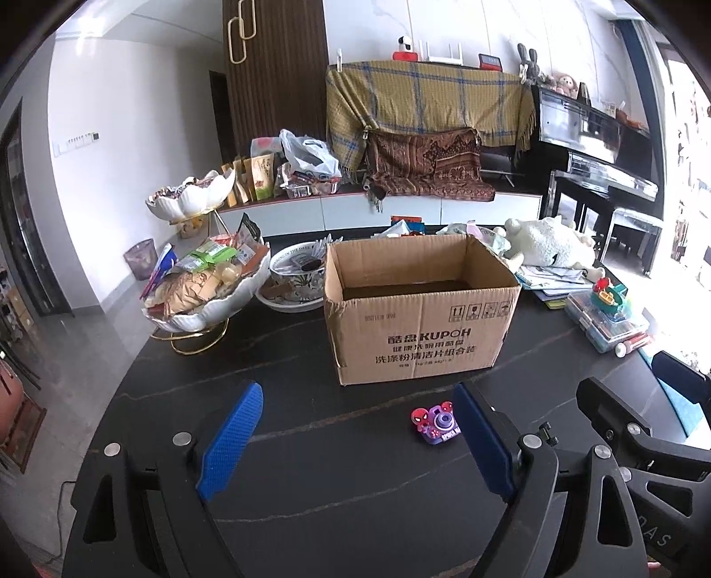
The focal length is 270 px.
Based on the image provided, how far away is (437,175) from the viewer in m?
1.475

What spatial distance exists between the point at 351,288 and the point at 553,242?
468 mm

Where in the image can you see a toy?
(608,299)

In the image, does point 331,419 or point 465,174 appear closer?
point 331,419

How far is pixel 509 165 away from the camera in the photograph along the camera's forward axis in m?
1.394

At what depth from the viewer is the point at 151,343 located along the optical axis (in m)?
0.482

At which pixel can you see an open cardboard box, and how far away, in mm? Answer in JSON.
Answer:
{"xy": [422, 307], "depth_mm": 291}

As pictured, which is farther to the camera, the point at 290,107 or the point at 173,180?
the point at 173,180

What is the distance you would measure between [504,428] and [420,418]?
0.254 metres

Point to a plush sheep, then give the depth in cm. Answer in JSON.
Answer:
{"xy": [547, 245], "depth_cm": 48.9}

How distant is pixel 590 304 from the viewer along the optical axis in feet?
1.320

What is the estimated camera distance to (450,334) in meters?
0.320

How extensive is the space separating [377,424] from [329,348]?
0.528ft

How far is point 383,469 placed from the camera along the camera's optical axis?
0.915 ft

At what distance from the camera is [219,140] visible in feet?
9.595

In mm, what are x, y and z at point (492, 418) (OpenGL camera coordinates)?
(47, -37, -80)

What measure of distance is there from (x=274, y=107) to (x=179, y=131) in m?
1.774

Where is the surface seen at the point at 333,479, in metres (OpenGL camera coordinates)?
(-0.025, -0.197, -0.273)

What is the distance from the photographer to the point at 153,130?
1.705 meters

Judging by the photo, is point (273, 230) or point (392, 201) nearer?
point (392, 201)

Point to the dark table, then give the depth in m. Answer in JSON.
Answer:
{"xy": [356, 489], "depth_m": 0.261}
